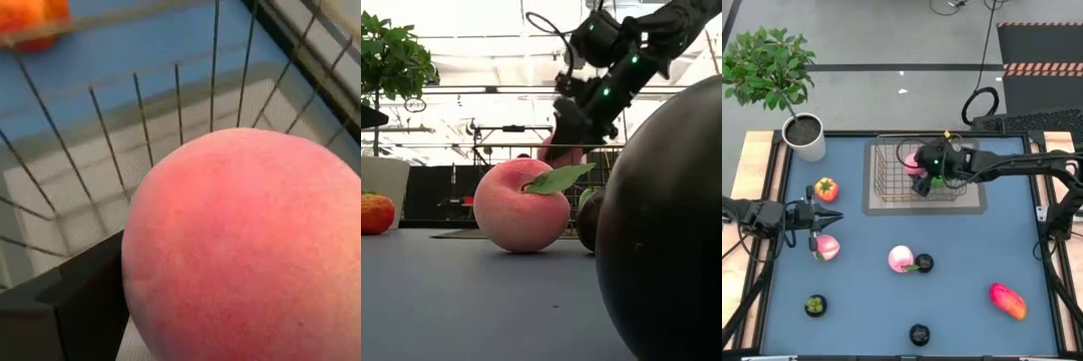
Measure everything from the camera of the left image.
The Euclidean distance from the gripper fingertips to the peach near 256,243 is 4.0cm.
